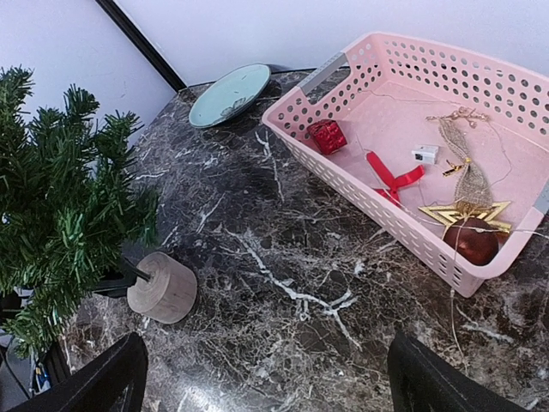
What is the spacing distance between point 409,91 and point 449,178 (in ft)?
0.528

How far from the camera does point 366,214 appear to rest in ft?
0.948

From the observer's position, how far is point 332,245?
295 millimetres

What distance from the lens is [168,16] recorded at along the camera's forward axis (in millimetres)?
602

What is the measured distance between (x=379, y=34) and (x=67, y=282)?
453mm

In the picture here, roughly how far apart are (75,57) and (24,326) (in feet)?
2.408

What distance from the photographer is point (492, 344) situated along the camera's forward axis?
0.166 metres

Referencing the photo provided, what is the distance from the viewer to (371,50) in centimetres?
34.6

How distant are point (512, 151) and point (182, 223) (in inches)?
17.74

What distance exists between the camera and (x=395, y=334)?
0.215 metres

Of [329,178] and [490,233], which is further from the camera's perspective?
[329,178]

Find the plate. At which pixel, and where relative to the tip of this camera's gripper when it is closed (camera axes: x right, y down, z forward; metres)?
(230, 93), offset (-0.078, -0.295, 0.502)

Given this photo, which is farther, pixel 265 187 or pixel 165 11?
pixel 165 11

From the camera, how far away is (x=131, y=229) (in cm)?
22.5

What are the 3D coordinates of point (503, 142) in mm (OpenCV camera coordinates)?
(258, -70, 242)

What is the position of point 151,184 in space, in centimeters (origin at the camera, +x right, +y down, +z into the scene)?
(-23.5, -4.6, 56.8)

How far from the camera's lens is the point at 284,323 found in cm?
27.1

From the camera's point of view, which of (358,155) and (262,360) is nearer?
(262,360)
